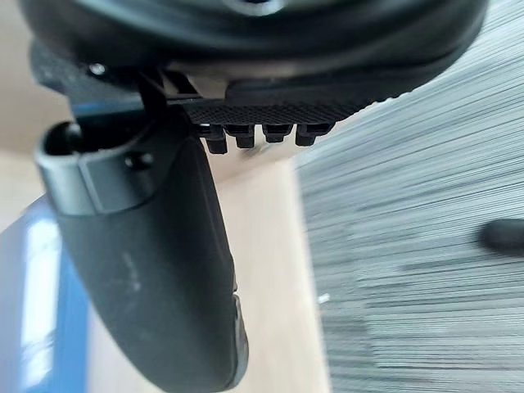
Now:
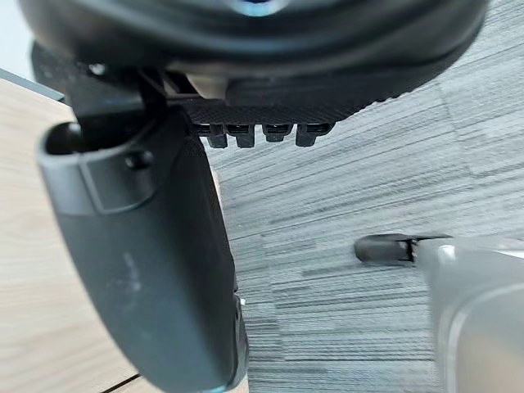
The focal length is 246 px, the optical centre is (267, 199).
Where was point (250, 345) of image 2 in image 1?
[334, 345]
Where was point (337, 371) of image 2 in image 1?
[447, 381]
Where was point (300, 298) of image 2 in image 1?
[398, 296]
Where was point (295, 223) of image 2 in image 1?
[390, 209]
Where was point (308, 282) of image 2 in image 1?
[408, 278]
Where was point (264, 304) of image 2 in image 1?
[350, 303]
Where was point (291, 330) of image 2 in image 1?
[385, 333]
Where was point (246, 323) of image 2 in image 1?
[328, 320]
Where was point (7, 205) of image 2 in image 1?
hidden
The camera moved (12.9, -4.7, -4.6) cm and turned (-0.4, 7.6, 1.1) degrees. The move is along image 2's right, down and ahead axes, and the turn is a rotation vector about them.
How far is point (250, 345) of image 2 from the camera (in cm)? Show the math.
Match in image 1: (334, 345)
Lens distortion: small
With the camera's turn undone = (334, 345) rotated by (0.4, -7.6, -1.1) degrees = (302, 338)
Disparity in x = 302 - 250 = 52 px
Pixels from centre = 302 - 267 = 35 px
Depth = (focal length * move right - pixels from centre * move ahead) / disparity = (246 * 12.9 - 35 * (-4.6)) / 52 = (3173.4 - (-161)) / 52 = 3334.4 / 52 = 64.1 cm
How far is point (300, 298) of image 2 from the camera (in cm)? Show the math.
Match in image 1: (398, 296)
Lens distortion: small
With the camera's turn undone = (398, 296) rotated by (0.4, -7.6, -1.1) degrees = (360, 286)
Disparity in x = 360 - 300 = 60 px
Pixels from centre = 360 - 267 = 93 px
Depth = (focal length * move right - pixels from centre * move ahead) / disparity = (246 * 12.9 - 93 * (-4.6)) / 60 = (3173.4 - (-427.8)) / 60 = 3601.2 / 60 = 60.0 cm
